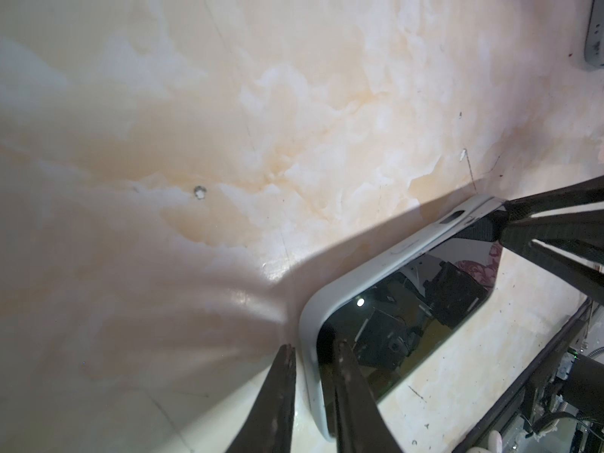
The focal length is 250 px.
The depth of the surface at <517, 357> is 26.6 cm.
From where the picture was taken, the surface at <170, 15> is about 6.4 cm away.
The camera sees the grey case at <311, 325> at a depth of 9.6 cm.
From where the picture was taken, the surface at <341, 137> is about 9.7 cm away.
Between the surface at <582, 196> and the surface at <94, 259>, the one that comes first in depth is the surface at <94, 259>.
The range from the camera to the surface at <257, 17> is 7.3 cm.
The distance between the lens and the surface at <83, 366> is 7.1 cm.
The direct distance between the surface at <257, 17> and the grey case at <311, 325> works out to 9.7 cm.
